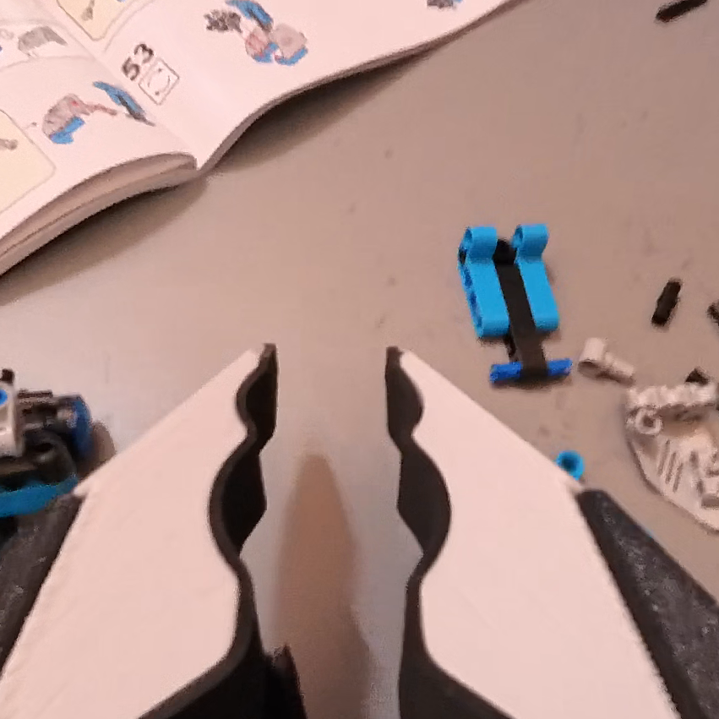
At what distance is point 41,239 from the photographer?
19.2cm

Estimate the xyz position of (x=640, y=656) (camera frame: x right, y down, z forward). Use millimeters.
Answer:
(30, 32, 70)

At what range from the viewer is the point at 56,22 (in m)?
0.231

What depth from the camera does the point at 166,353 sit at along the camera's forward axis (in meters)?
0.187

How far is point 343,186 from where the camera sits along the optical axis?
0.227 m

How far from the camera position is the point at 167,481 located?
3.70 inches

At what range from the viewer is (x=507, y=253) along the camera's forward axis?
211 mm

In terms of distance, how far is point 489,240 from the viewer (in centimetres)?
20.5

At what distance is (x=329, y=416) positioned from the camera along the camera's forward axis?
0.185m

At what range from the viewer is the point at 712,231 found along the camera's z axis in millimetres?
239
